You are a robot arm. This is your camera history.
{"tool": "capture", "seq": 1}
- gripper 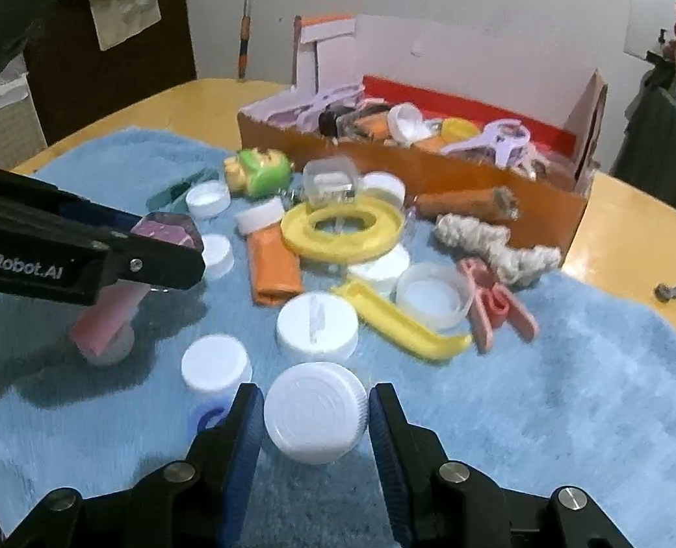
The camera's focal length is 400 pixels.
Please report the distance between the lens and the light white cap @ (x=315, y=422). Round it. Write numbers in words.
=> eleven centimetres
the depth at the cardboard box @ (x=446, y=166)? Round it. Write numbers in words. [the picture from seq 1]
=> twenty-four centimetres
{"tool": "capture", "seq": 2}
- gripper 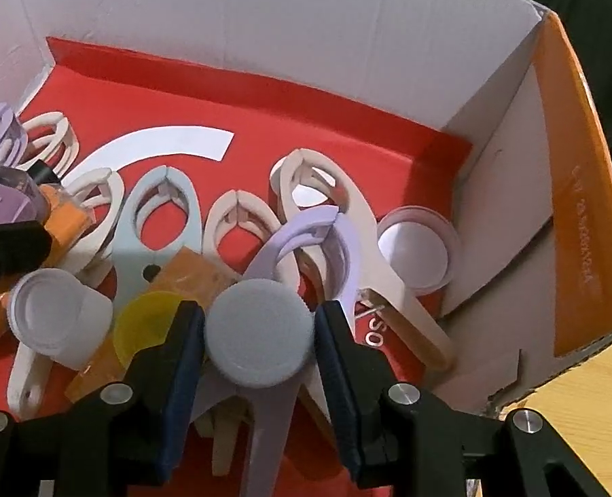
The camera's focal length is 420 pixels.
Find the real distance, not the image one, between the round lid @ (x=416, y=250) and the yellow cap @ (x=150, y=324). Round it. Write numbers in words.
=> twelve centimetres
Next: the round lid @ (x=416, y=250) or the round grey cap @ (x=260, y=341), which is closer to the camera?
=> the round grey cap
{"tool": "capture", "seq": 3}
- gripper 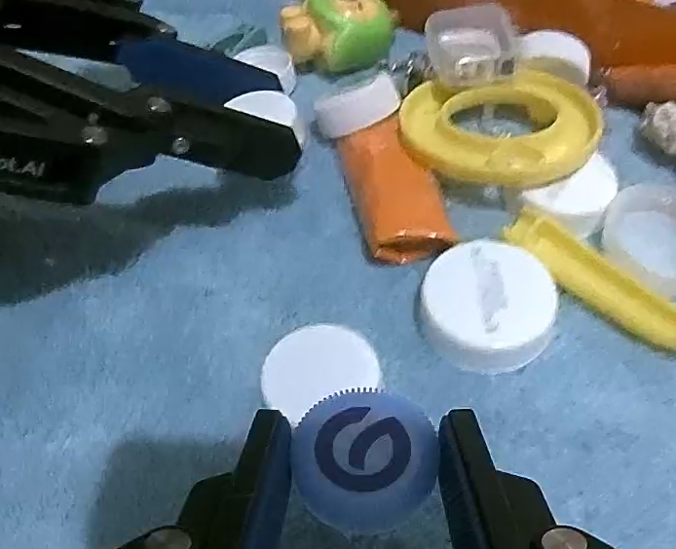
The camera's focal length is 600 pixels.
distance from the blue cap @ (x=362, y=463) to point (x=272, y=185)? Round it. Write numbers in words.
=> twelve centimetres
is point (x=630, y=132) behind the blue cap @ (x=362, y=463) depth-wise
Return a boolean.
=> true
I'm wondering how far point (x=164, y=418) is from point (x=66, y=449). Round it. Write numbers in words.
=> three centimetres
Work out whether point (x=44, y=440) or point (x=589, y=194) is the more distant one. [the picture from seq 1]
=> point (x=589, y=194)
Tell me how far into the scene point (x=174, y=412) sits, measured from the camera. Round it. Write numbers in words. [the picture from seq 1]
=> sixteen centimetres
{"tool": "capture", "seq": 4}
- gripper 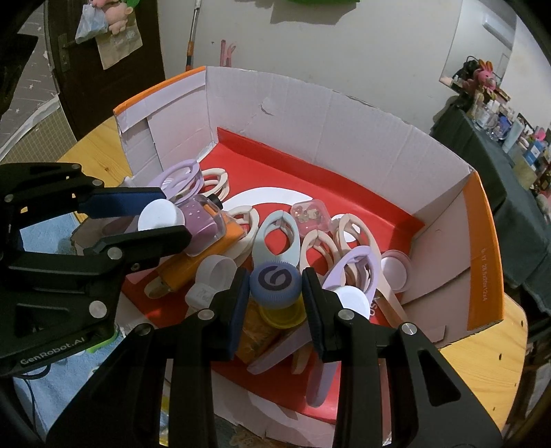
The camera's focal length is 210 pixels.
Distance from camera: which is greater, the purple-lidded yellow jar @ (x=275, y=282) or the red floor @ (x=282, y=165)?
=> the red floor
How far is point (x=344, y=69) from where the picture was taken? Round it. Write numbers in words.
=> seventy-seven centimetres
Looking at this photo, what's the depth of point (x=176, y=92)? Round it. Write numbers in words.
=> sixteen centimetres
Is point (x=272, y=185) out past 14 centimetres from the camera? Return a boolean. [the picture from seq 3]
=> true
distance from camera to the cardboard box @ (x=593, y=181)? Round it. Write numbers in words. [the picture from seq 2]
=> eight centimetres
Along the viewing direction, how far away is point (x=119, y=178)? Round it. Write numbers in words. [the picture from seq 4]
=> twenty-three centimetres
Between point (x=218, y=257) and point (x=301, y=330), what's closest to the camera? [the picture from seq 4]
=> point (x=301, y=330)
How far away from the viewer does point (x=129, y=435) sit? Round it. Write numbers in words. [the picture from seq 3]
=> sixteen centimetres
